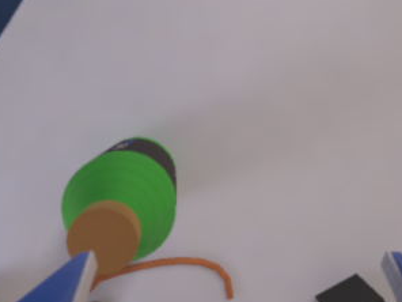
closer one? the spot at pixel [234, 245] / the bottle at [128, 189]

The bottle at [128, 189].

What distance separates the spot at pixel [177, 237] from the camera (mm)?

Approx. 323 millimeters.

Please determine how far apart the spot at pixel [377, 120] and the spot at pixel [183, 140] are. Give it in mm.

Approx. 177 millimeters.

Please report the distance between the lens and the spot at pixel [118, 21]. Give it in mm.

Approx. 296 millimeters.

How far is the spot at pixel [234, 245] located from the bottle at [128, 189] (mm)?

Approx. 175 millimeters.

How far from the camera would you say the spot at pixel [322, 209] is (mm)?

Approx. 329 millimeters.

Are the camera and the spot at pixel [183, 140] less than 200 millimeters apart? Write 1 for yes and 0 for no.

0

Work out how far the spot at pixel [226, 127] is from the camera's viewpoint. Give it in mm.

Approx. 313 millimeters.

